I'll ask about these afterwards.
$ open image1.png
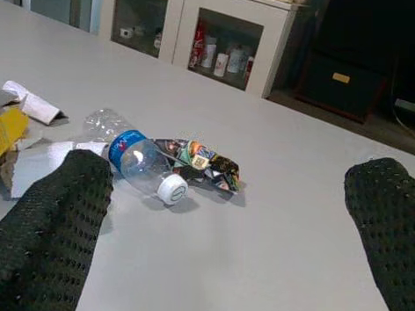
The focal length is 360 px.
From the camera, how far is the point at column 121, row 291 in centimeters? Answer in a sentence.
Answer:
The camera is 26.4 cm from the point at column 121, row 291.
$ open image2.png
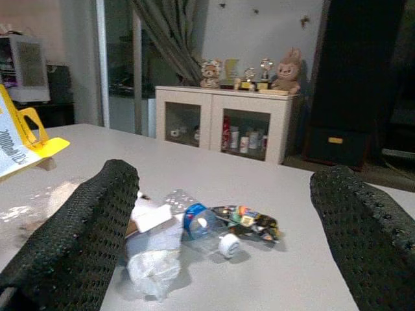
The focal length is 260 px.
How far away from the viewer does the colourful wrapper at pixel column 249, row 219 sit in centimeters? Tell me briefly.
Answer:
Approximately 40.1 cm.
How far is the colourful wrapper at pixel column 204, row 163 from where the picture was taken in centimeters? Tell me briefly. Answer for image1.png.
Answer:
Approximately 39.9 cm.
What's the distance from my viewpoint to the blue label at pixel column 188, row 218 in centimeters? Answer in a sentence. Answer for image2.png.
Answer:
I'd estimate 38.1 cm.
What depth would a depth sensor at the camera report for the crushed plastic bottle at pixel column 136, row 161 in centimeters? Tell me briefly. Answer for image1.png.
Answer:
Estimated at 36.4 cm.
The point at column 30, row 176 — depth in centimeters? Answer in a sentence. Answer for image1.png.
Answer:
I'd estimate 32.3 cm.
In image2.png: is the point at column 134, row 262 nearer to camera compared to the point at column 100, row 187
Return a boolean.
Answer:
false
